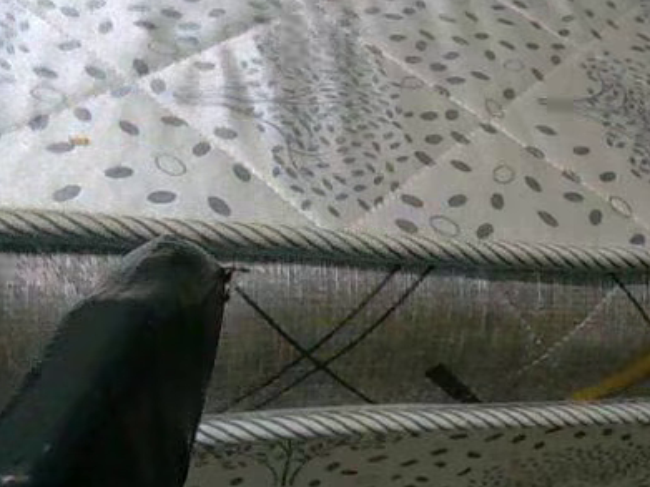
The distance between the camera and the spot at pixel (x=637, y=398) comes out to 269 mm.
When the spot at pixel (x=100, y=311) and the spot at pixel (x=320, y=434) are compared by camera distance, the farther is the spot at pixel (x=320, y=434).
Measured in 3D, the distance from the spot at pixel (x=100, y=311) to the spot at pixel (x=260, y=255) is 143 mm.
